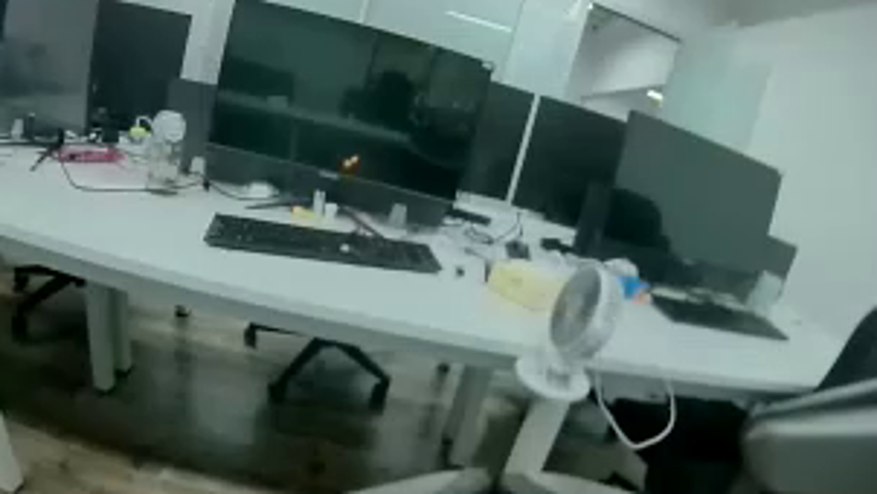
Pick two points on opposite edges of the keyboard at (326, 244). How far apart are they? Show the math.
Real size: about 43.7 cm
Opposite edges: (208, 229), (436, 259)
Size in pixels = sqrt((436 - 208)^2 + (259 - 229)^2) = 230 px
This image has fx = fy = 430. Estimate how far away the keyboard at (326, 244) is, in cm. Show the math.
Distance from the camera = focal length * real size / size in pixels = 430 * 43.7 / 230 = 81.7 cm
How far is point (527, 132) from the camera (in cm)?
135.8
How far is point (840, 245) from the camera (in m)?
1.976
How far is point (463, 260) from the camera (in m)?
1.012
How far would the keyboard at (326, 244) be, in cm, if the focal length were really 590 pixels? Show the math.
Distance from the camera = focal length * real size / size in pixels = 590 * 43.7 / 230 = 112.1 cm
